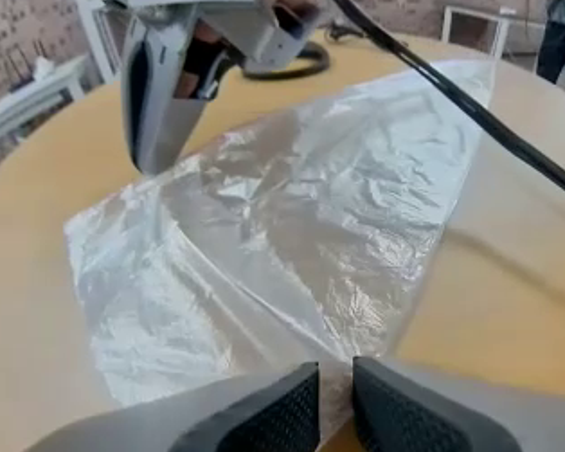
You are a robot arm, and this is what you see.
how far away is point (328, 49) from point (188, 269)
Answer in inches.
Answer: Approximately 19.7 inches
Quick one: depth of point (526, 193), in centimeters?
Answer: Approximately 15.9 centimeters
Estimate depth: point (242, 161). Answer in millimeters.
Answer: Approximately 233 millimeters
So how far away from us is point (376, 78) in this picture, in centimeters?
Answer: Approximately 34.0 centimeters
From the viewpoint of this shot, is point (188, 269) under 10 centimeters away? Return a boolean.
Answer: False
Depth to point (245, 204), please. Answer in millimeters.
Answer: Approximately 197 millimeters
